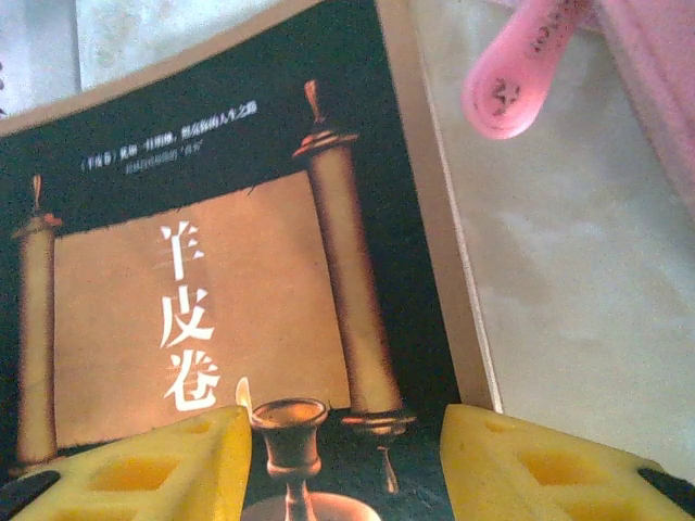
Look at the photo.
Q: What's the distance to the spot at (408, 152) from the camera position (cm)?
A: about 9.8 centimeters
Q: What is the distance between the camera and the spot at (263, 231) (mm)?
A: about 108 millimeters
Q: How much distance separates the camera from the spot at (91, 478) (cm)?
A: about 6.2 centimeters
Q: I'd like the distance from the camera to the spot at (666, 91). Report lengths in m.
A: about 0.074 meters
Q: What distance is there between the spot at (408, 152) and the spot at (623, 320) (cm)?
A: about 5.6 centimeters
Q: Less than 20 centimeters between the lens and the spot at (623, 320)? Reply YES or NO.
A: YES
